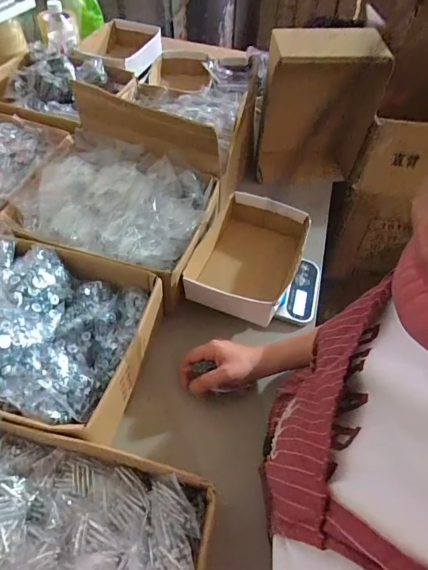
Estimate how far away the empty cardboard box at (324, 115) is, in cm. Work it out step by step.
Edge pixels: (324, 29), (324, 177)
Real size ≈ 31.0 cm
Size in pixels = 177 - 29 = 148 px
Focal length ≈ 380 px
Depth = focal length * real size / size in pixels = 380 * 31.0 / 148 = 79.6 cm
